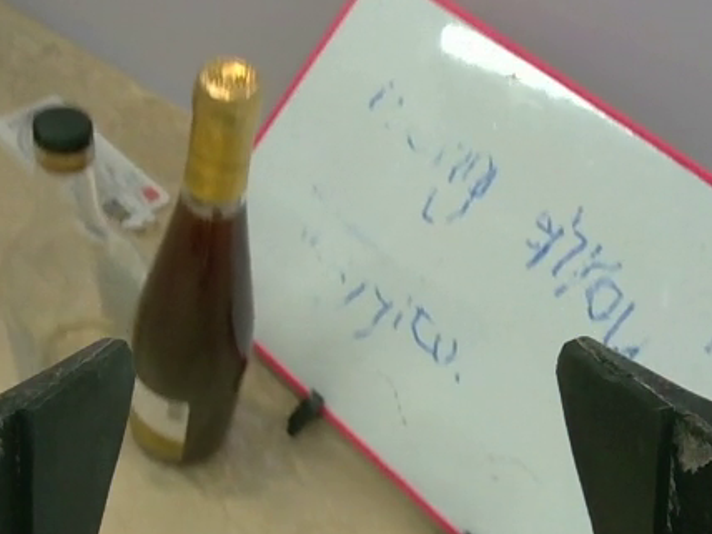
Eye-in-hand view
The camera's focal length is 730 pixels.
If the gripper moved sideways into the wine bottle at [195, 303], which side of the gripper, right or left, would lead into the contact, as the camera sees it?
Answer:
left
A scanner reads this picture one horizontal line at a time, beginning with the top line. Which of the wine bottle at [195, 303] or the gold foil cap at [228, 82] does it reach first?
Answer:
the gold foil cap
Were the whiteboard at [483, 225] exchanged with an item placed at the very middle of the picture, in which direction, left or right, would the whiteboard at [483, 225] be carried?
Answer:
left
